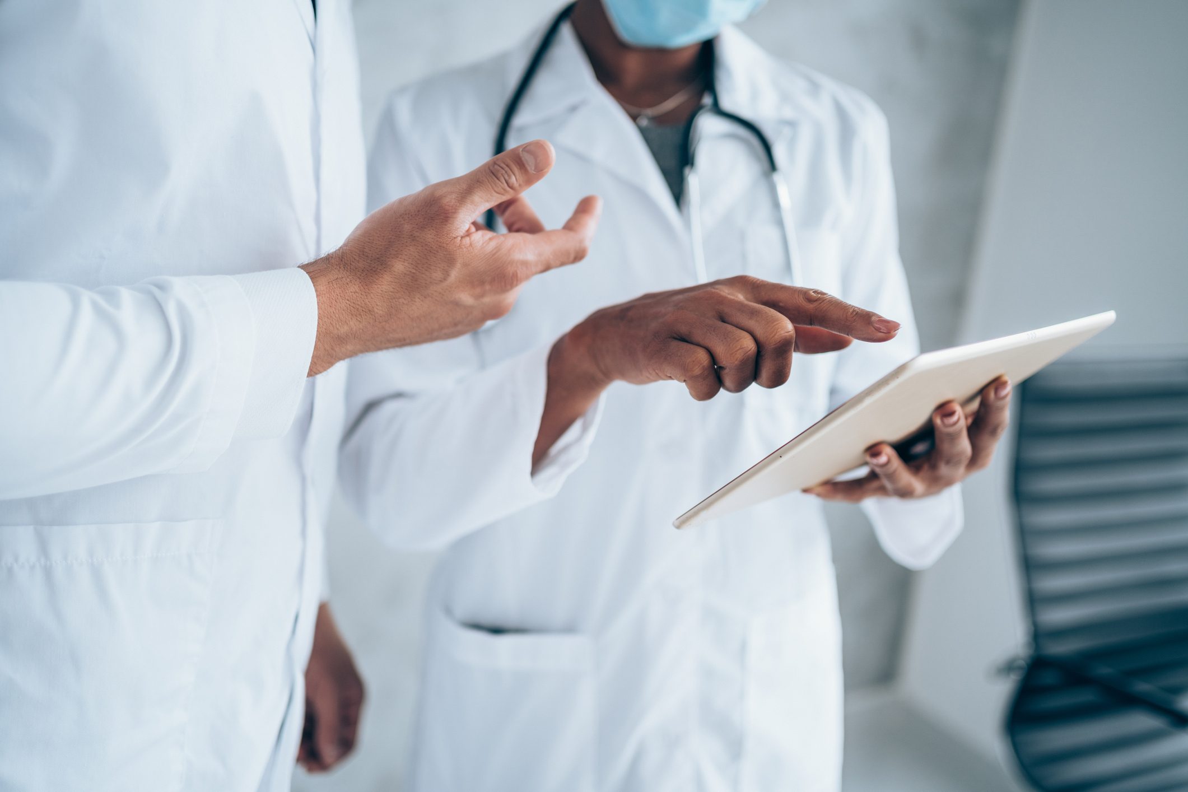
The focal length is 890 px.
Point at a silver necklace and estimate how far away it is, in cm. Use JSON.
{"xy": [661, 108], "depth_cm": 75.9}
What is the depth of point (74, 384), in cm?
40.3
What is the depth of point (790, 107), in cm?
73.9
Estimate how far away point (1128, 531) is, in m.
0.991
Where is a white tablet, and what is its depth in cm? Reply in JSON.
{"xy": [894, 411], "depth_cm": 48.9}
